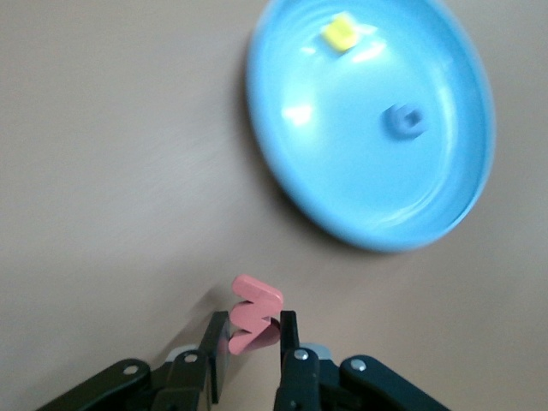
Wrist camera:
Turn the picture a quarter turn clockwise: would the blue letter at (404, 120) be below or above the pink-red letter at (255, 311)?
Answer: Below.
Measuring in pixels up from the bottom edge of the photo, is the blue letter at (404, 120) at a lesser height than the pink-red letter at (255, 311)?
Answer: No.
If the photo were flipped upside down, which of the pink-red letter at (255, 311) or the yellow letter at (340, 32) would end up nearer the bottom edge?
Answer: The yellow letter.
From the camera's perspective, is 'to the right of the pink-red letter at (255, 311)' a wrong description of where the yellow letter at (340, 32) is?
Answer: No.
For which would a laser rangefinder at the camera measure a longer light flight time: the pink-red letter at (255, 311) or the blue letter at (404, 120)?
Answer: The blue letter.
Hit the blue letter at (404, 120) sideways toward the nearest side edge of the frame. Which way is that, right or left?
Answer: Right.
